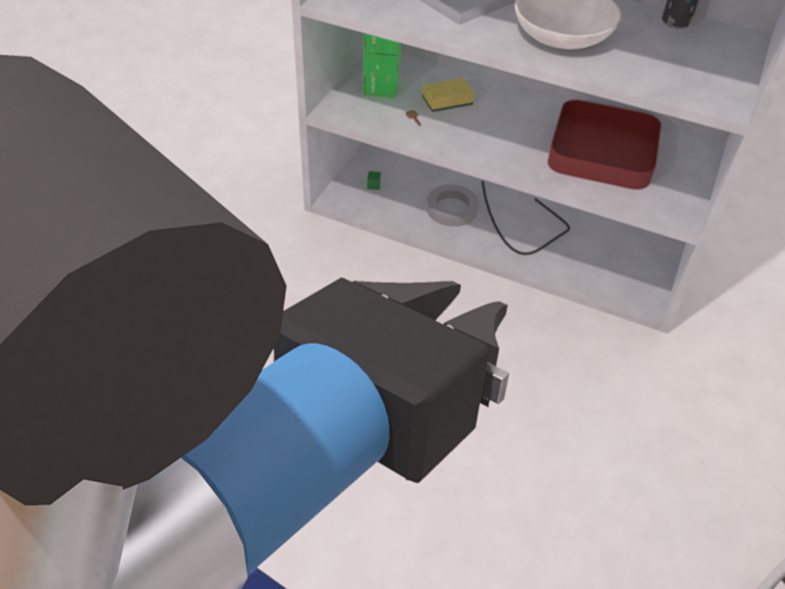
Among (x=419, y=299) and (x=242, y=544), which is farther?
(x=419, y=299)

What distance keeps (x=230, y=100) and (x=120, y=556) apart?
6.557 ft

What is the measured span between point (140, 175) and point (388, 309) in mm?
172

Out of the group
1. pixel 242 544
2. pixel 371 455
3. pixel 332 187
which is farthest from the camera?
pixel 332 187

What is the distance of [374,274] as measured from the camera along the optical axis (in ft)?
5.543

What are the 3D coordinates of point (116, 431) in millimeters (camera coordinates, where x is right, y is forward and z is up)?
(-63, 184, -31)

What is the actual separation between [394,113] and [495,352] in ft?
4.498

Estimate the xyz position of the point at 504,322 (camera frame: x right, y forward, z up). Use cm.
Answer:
(22.6, 161.2, -5.7)

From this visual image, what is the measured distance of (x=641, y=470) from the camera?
4.576ft

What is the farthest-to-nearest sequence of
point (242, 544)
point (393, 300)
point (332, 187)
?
point (332, 187) > point (393, 300) > point (242, 544)

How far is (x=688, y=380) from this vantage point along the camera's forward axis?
1.530 meters

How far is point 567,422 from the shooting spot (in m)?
1.457

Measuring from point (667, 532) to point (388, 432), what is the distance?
116.6 centimetres

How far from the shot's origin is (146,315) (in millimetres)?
169

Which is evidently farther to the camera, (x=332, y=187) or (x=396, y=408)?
(x=332, y=187)

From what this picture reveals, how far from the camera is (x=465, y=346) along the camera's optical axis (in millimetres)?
316

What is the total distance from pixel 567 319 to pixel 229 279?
149.6cm

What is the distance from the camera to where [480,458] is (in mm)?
1400

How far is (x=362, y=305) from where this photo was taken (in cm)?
33.5

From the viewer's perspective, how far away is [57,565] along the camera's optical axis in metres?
0.186

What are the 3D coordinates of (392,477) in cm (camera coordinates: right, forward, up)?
(0.1, 136.9, -31.2)

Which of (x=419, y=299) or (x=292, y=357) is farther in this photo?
(x=419, y=299)

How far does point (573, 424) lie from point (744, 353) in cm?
40.3
